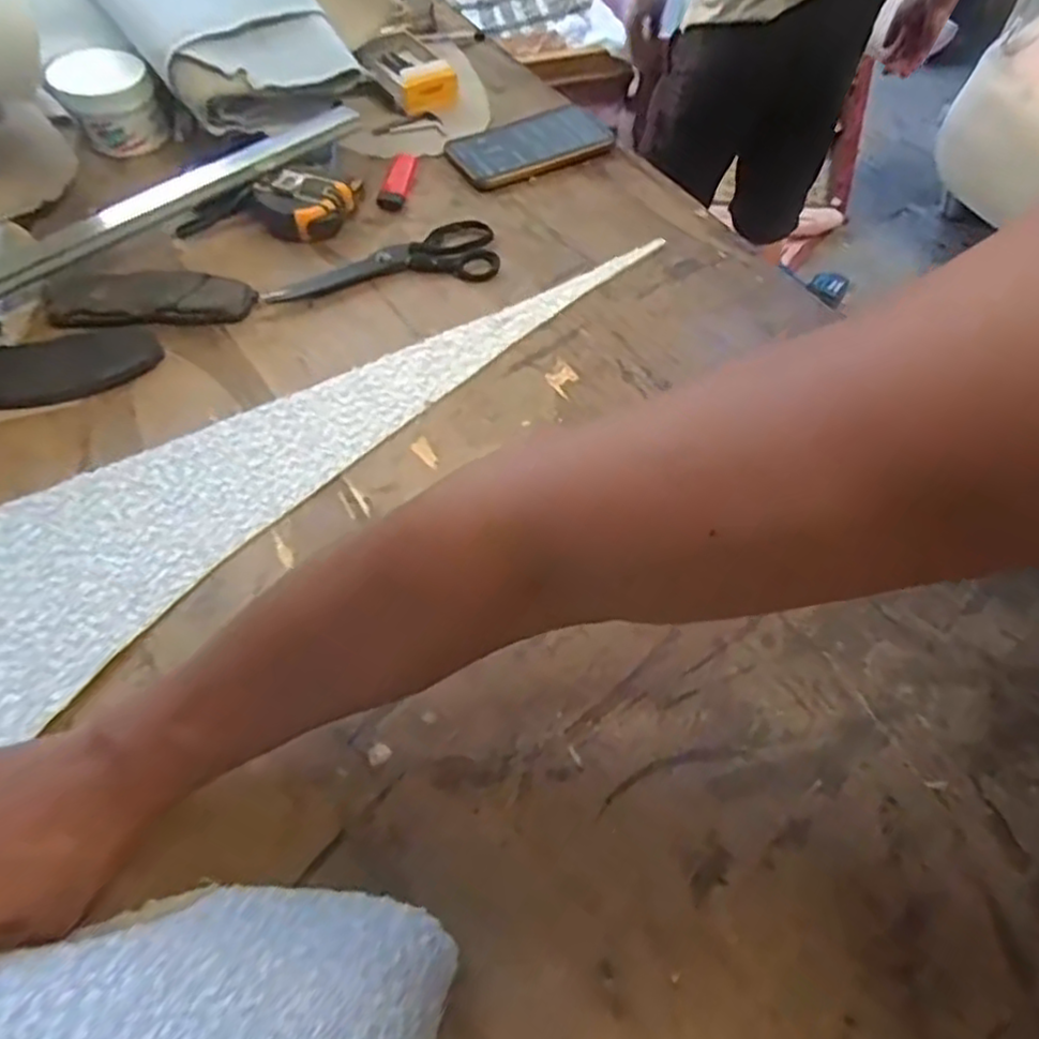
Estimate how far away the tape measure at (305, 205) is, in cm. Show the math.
Edges: (250, 198), (359, 198)
True size across the line of sight: about 9.7 cm
Apparent size = 359 - 250 = 109 px
Focal length: about 700 px
Depth = focal length * true size / apparent size = 700 * 9.7 / 109 = 62.3 cm
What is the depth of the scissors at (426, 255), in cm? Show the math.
Edges: (259, 297), (499, 270)
True size across the line of sight: about 21.0 cm
Apparent size = sqrt((499 - 259)^2 + (297 - 270)^2) = 242 px
Depth = focal length * true size / apparent size = 700 * 21.0 / 242 = 60.7 cm
